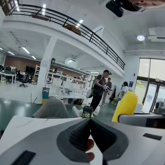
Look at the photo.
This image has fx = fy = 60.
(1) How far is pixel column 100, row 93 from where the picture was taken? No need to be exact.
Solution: It's about 178 centimeters away.
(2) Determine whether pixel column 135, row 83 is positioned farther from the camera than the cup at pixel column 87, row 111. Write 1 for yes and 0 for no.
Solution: 1
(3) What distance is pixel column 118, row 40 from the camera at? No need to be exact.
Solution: It's 349 centimeters away.
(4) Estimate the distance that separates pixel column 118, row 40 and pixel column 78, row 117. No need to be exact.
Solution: Roughly 533 centimeters.
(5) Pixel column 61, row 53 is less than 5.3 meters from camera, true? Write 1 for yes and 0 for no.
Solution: 1
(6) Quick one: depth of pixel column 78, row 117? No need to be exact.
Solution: It's about 57 centimeters away.
